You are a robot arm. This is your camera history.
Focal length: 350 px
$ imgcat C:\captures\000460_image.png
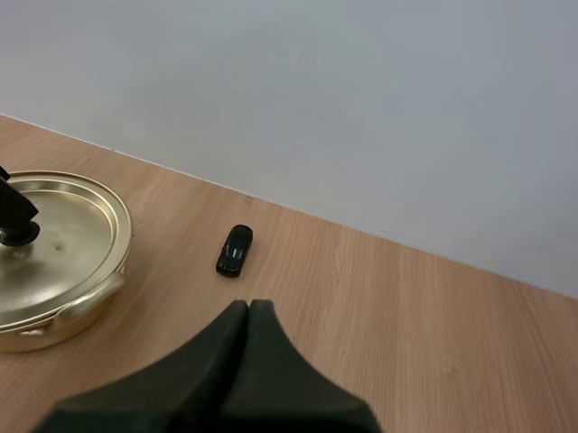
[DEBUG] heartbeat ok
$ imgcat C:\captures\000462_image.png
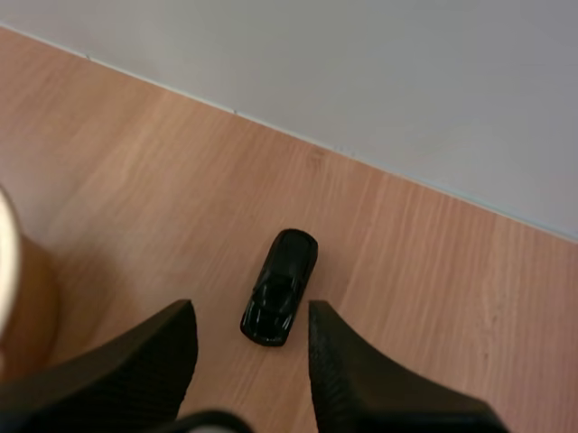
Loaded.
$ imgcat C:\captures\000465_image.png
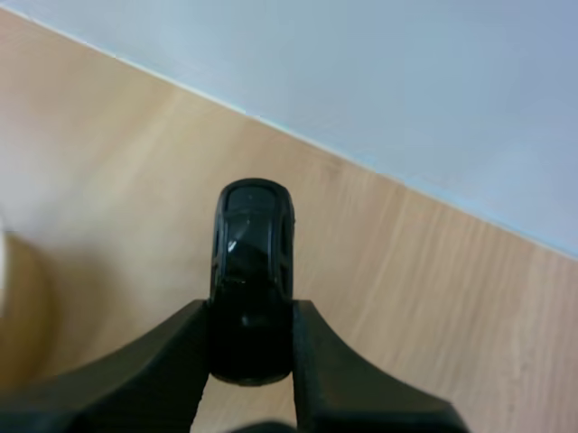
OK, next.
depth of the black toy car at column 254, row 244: 0.116 metres.
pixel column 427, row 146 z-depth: 0.190 metres.
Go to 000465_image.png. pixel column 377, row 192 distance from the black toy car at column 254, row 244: 0.132 metres.
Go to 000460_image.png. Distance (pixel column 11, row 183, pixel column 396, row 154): 0.387 metres.
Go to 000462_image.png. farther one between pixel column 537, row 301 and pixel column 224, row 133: Pixel column 224, row 133.
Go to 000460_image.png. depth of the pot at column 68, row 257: 0.281 metres.
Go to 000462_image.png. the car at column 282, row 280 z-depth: 0.194 metres.
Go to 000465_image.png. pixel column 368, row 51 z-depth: 0.164 metres.
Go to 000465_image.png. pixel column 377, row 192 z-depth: 0.226 metres.
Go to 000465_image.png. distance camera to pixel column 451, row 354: 0.187 metres.
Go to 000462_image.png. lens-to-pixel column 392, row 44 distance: 0.169 metres.
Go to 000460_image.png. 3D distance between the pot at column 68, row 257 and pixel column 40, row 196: 0.085 metres.
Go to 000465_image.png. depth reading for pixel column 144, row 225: 0.220 metres.
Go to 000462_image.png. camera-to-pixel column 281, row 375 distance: 0.192 metres.
